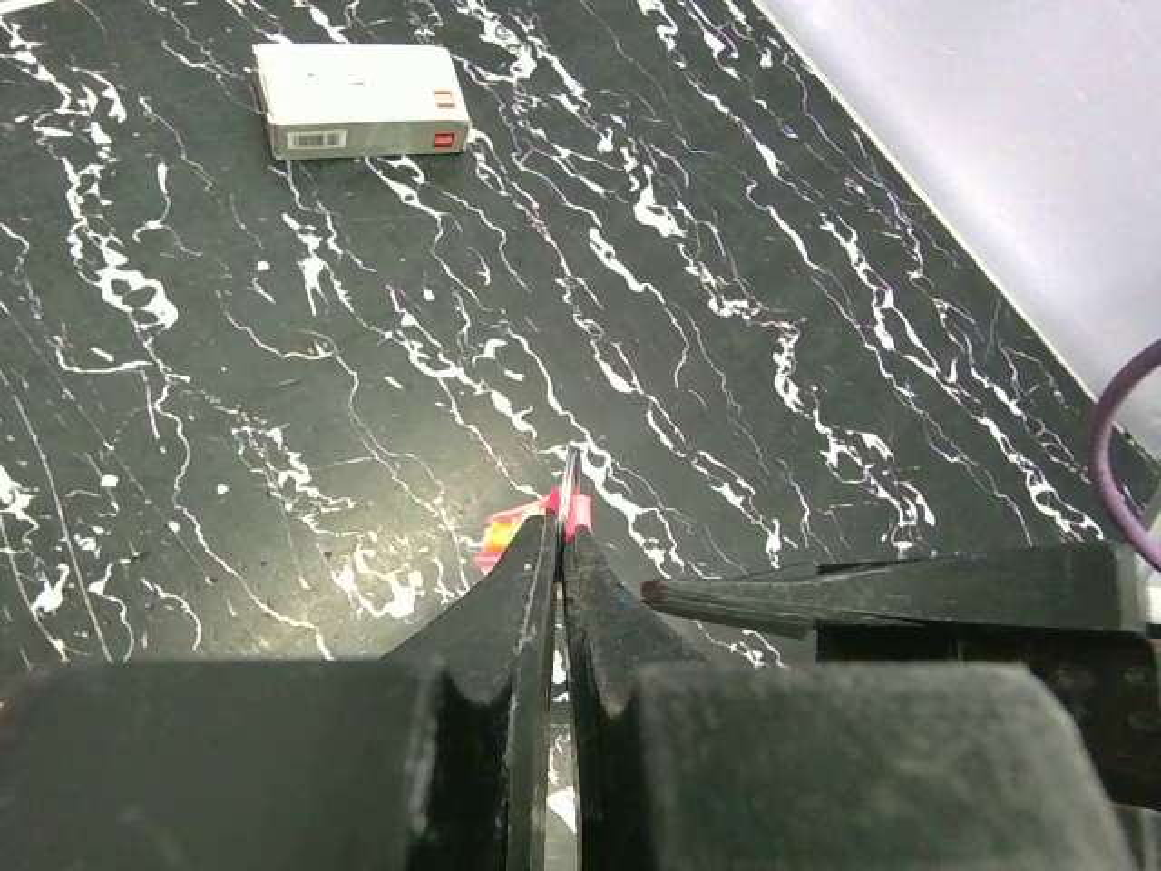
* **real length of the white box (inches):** 4.4
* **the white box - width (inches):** 2.4
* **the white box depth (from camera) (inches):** 15.6
